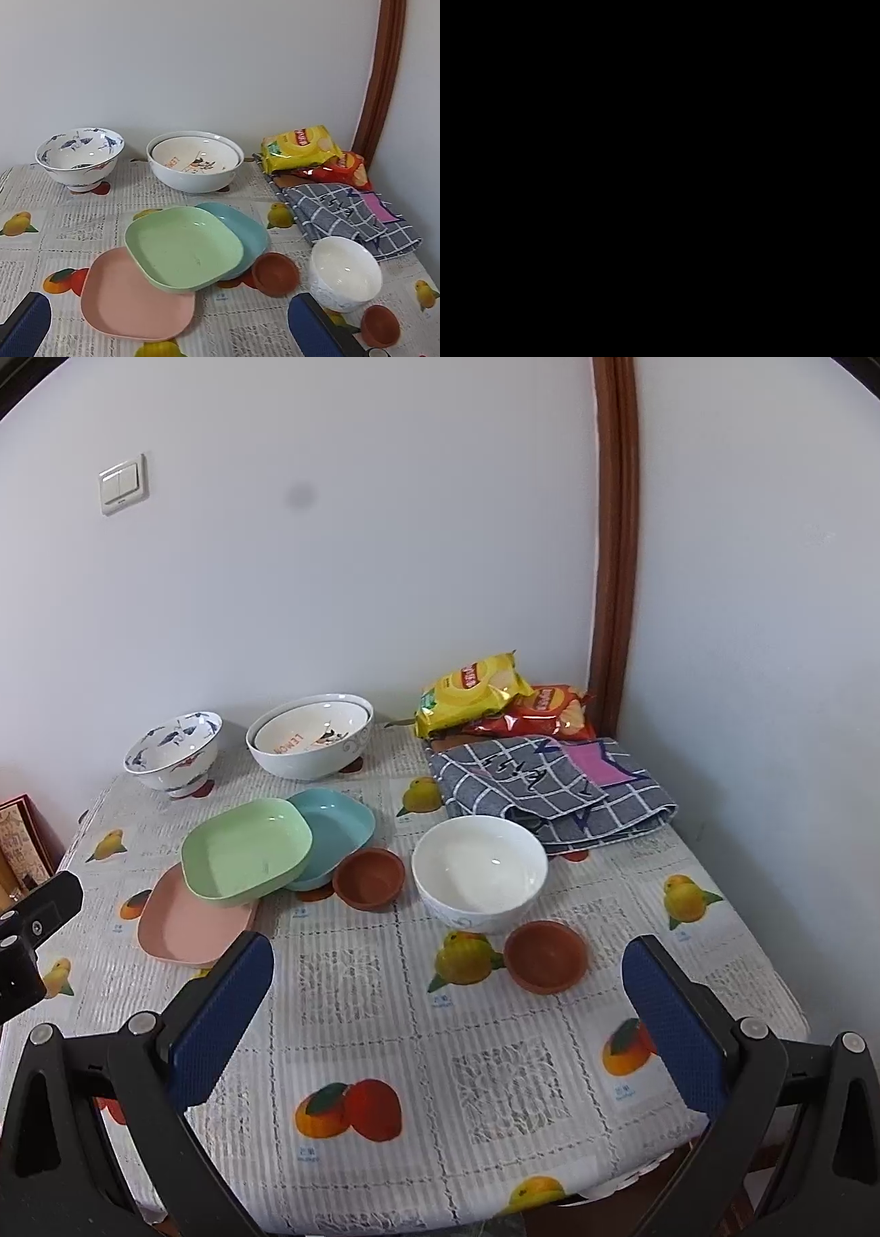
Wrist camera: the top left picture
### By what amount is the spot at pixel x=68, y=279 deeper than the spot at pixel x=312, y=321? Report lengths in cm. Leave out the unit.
24.9

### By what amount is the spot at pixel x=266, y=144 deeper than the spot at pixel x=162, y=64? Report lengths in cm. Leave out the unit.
8.7

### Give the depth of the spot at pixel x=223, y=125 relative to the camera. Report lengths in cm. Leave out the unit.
68.9

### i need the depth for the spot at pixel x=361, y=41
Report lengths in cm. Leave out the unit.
65.4

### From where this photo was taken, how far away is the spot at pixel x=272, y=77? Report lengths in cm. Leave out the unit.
65.7

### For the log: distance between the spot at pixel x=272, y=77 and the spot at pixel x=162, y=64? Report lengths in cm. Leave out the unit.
26.0

